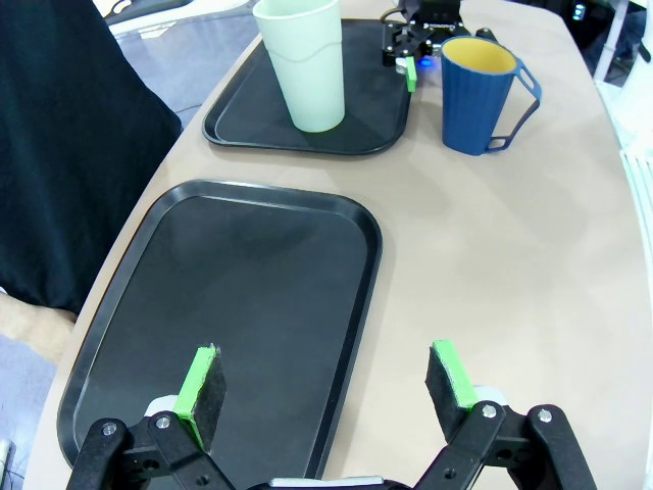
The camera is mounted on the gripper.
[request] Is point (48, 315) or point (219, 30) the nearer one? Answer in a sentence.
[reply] From the camera's viewpoint, the closer of point (48, 315) and point (219, 30) is point (48, 315).
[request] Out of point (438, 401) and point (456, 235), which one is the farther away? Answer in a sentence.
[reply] Comparing point (456, 235) and point (438, 401), the more distant object is point (456, 235).
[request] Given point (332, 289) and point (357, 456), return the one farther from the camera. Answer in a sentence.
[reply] Of point (332, 289) and point (357, 456), the one with the larger depth is point (332, 289).
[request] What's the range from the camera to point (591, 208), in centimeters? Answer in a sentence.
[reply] Looking through the camera, point (591, 208) is about 33.2 cm away.
